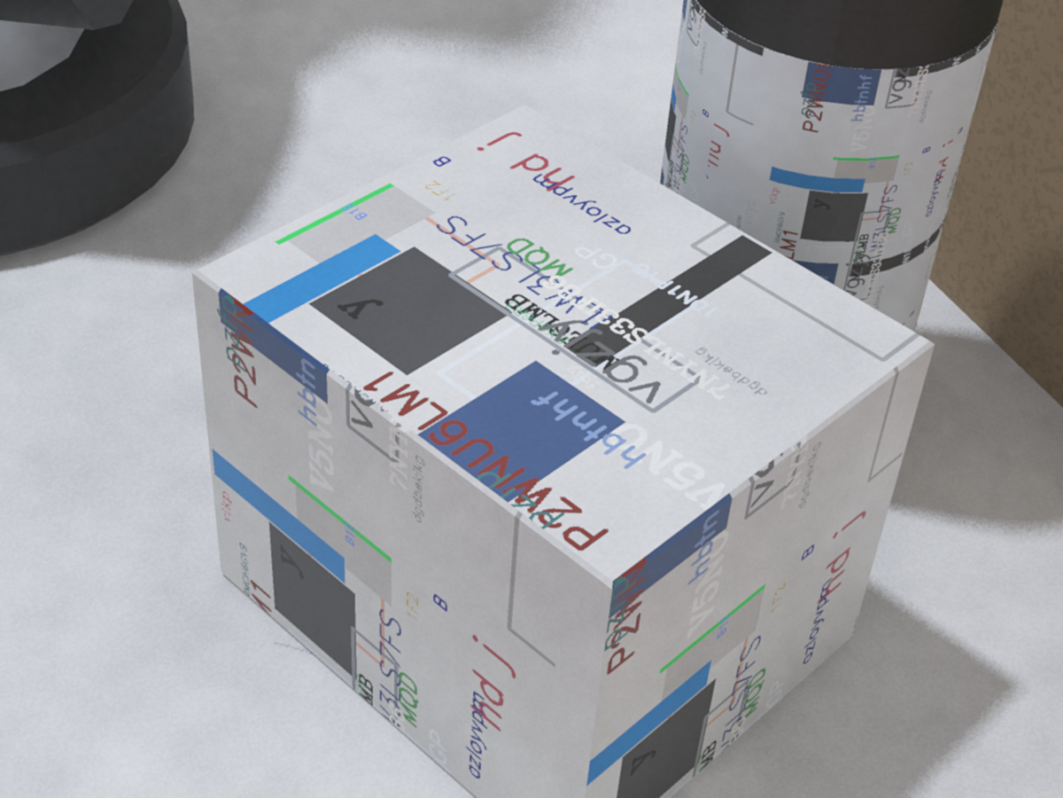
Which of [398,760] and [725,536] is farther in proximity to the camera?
[398,760]

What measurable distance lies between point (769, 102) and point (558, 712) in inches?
5.32

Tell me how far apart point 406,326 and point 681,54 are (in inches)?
3.91

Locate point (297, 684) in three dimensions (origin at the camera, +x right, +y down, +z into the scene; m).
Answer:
(-0.051, 0.062, 0.369)

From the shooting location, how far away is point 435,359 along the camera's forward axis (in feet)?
1.038

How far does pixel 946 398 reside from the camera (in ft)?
1.481

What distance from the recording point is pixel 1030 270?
448mm

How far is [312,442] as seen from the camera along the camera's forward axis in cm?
32.9

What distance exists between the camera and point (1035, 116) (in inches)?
16.96

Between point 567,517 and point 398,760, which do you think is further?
point 398,760

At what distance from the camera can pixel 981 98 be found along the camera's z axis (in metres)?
0.448

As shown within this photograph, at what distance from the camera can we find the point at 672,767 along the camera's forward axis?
1.127 ft

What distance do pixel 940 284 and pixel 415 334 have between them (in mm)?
216

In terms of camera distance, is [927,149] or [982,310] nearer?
[927,149]

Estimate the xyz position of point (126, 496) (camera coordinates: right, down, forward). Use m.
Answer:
(-0.097, 0.023, 0.408)

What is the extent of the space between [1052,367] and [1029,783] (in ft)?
0.430

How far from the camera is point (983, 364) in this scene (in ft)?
1.517

